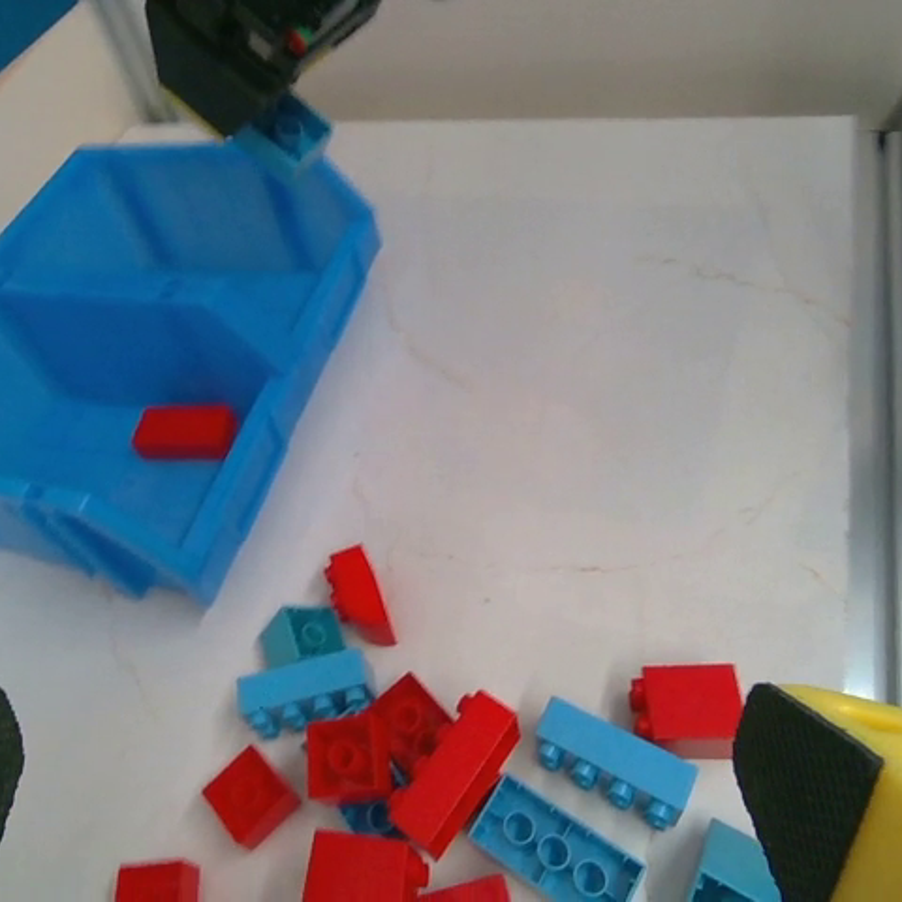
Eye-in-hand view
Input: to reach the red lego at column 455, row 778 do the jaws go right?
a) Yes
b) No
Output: a
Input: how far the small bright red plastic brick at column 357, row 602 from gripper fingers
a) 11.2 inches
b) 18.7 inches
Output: a
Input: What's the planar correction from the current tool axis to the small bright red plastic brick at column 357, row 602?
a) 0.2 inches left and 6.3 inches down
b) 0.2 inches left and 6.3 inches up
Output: a
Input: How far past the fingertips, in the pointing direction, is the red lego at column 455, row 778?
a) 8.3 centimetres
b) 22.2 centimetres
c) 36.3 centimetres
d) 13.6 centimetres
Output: d
